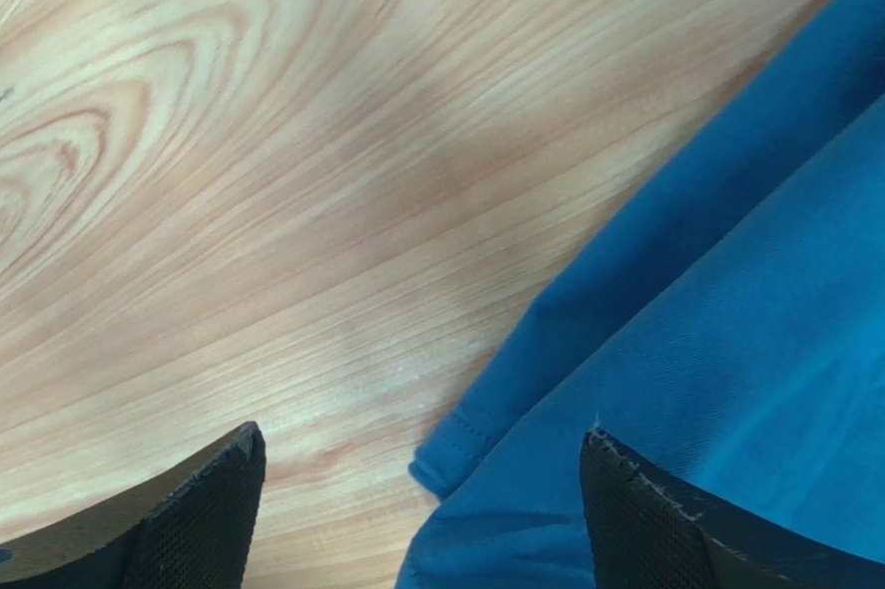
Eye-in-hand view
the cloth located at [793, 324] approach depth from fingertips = 0.9 cm
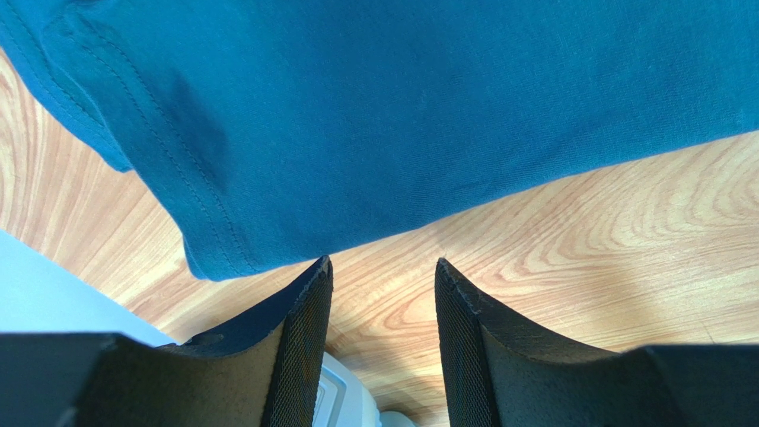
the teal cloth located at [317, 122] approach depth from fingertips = 2.8 cm
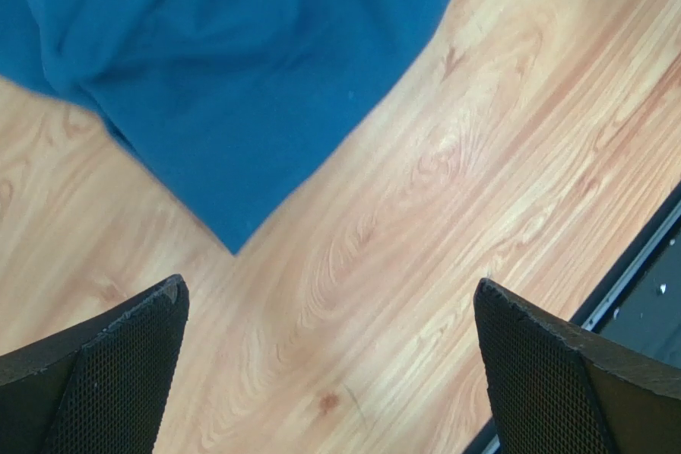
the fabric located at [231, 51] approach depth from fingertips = 21.6 cm
